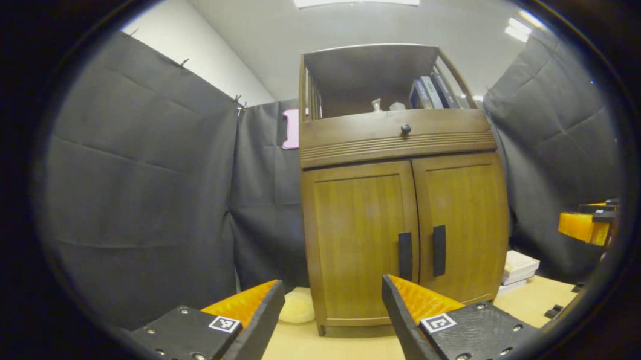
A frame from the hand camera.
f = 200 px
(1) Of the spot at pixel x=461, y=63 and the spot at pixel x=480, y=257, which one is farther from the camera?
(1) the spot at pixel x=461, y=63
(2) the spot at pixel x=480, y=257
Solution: (1)
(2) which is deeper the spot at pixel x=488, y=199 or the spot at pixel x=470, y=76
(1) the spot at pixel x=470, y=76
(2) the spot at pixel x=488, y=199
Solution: (1)
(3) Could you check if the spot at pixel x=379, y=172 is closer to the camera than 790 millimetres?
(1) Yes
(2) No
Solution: (1)
